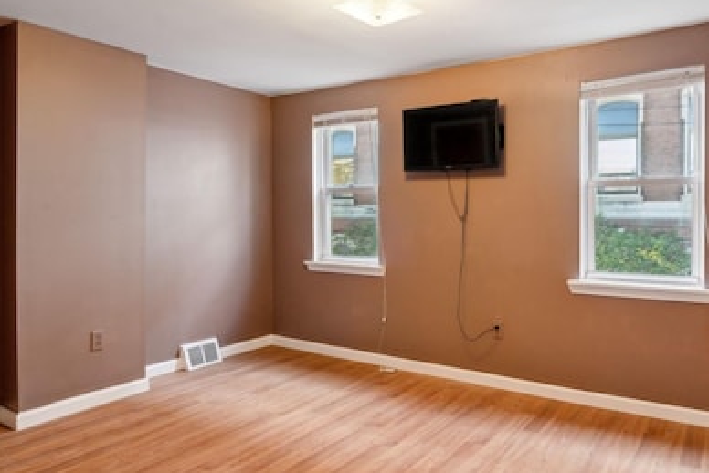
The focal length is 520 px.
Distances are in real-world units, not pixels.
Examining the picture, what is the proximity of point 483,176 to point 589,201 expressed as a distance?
77 cm

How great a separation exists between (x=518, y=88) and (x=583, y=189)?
84 cm

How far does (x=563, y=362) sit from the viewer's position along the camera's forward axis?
3.33 meters

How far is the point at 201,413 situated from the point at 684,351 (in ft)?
9.70

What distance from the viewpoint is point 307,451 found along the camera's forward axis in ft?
9.38

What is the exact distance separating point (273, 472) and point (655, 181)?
8.81 ft

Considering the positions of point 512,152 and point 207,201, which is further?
point 207,201

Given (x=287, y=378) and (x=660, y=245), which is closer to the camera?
(x=660, y=245)

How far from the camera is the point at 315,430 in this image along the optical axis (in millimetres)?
3131

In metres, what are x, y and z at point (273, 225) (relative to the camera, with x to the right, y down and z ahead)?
(-0.73, -0.11, 5.12)

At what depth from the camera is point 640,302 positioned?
3.00m

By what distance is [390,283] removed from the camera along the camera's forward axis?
425 centimetres

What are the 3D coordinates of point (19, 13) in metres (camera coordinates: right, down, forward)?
(-1.83, -1.24, 3.19)

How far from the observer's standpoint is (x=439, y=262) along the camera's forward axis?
3943 mm

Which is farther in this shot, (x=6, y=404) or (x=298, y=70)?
(x=298, y=70)

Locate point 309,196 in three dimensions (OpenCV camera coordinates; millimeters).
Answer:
(-371, -366, 4814)

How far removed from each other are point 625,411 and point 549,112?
6.50ft

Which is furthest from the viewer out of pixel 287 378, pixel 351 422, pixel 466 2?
pixel 287 378

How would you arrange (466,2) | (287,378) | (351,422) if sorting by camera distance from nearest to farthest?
(466,2) < (351,422) < (287,378)

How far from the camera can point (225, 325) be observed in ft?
15.6

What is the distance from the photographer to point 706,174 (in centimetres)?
274

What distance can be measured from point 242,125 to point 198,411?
245 centimetres

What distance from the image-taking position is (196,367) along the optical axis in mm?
4408
